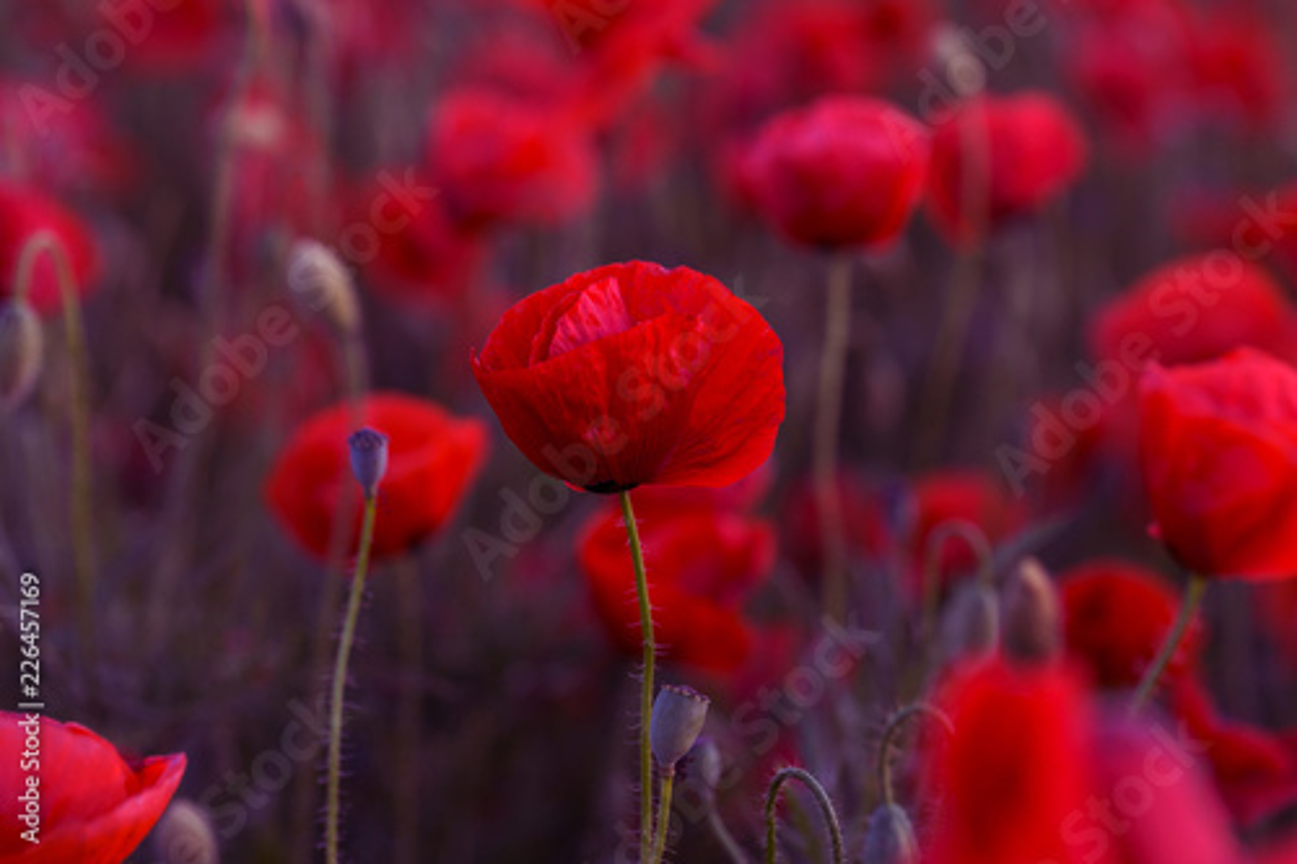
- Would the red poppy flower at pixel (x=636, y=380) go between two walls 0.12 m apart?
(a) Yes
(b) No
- (a) Yes
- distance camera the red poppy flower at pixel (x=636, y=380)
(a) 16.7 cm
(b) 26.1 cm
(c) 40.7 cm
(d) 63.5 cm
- (c) 40.7 cm
